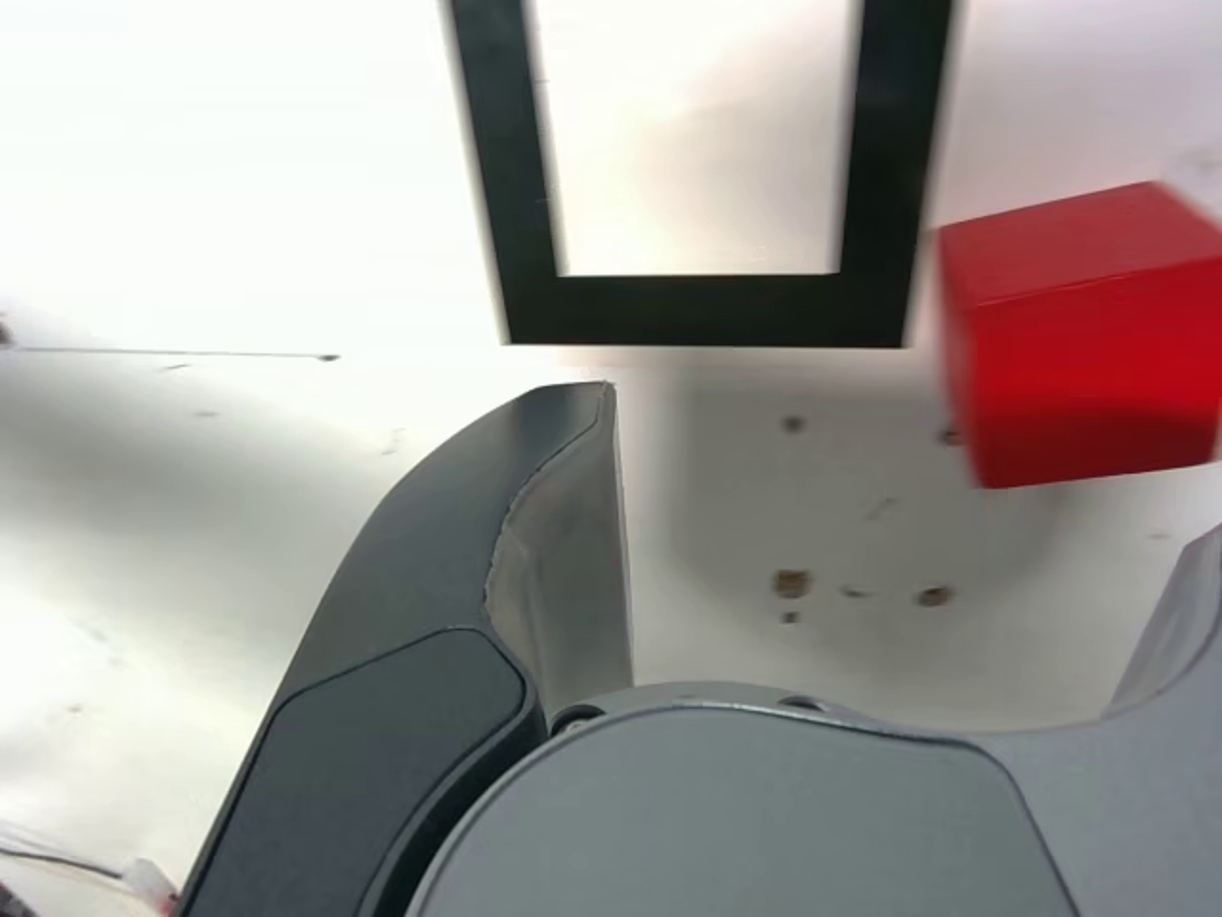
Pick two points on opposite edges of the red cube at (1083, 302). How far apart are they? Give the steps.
Physical size ≈ 5.4 cm
Edge pixels: (1071, 197), (1104, 476)
Apparent size = √((1104 − 1071)² + (476 − 197)²) = 281 px
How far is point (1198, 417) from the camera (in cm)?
12.3
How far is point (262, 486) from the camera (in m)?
0.241
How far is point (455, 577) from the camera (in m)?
0.081
